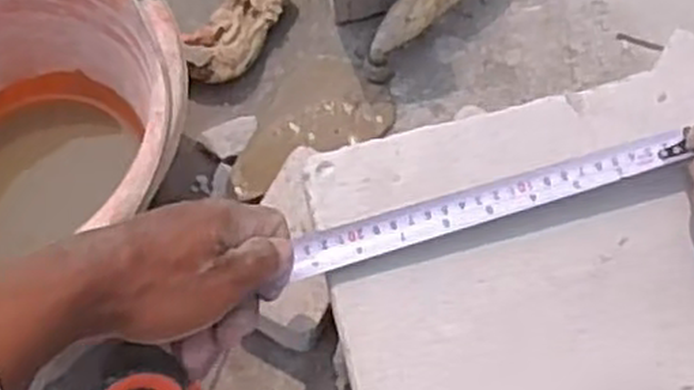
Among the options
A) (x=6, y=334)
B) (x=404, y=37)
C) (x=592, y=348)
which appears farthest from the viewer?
(x=404, y=37)

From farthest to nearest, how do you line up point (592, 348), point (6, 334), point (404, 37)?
1. point (404, 37)
2. point (592, 348)
3. point (6, 334)

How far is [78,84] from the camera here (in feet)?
2.51

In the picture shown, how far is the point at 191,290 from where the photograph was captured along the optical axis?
438mm

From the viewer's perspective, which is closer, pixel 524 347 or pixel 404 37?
pixel 524 347

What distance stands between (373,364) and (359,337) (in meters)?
0.02

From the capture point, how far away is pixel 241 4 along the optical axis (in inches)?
29.03

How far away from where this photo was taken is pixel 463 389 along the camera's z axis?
0.49 meters

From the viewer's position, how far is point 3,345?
369 millimetres

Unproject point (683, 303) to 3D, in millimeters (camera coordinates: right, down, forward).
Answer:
(183, 59, 508)

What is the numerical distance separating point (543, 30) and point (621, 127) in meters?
0.22

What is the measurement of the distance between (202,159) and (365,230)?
0.756 feet

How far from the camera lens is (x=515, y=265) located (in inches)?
20.41

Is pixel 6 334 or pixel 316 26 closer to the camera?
pixel 6 334

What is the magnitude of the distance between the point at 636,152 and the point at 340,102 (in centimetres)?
26.4

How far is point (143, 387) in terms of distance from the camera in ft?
1.58

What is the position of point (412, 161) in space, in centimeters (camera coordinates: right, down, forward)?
(3.9, -2.0, 54.1)

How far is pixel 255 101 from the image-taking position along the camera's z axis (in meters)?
0.73

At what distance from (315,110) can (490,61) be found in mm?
147

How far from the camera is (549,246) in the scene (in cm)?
52.2

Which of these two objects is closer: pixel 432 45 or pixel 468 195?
pixel 468 195

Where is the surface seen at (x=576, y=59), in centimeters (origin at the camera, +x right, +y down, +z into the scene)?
(18.3, -10.9, 73.6)
